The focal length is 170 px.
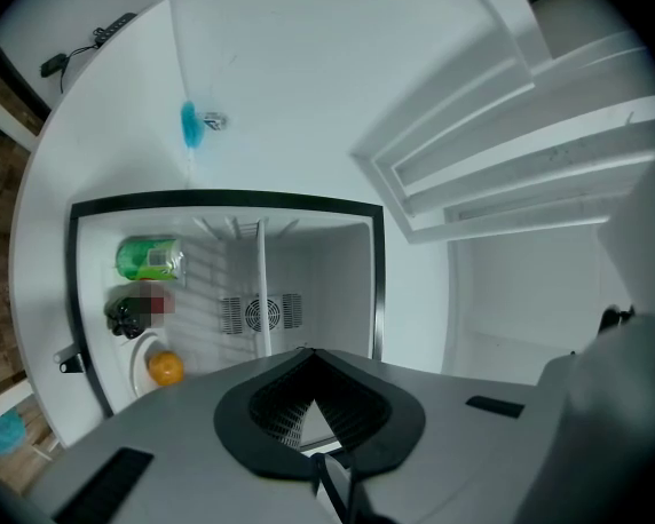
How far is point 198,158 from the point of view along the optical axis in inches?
24.85

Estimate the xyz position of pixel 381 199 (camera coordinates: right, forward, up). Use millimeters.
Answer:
(400, 1200, 454)

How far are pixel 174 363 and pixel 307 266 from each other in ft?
1.217

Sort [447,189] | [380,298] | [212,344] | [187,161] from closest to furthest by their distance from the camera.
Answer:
1. [380,298]
2. [212,344]
3. [187,161]
4. [447,189]

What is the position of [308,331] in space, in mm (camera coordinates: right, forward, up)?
(-49, 440, -186)

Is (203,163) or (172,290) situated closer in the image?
(172,290)

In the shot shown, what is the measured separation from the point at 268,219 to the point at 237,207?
0.044m

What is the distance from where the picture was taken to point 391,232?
1.283 metres

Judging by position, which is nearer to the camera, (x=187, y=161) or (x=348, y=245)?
(x=348, y=245)

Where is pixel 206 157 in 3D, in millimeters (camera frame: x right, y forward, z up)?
(-581, 651, 520)

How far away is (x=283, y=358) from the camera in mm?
89

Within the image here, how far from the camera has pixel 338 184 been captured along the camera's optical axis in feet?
3.351

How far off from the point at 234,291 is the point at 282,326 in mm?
149

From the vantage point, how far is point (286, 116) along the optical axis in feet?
2.294

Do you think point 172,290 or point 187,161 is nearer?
point 172,290

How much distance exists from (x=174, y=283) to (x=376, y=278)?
425mm

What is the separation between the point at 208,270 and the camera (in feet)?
1.132

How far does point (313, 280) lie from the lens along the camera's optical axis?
1.461ft

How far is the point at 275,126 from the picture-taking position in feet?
2.460

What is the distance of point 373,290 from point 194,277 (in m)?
0.382

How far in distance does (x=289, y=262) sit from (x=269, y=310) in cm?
12.8

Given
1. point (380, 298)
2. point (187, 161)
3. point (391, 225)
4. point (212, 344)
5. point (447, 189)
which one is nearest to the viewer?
point (380, 298)

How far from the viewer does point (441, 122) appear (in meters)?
0.673
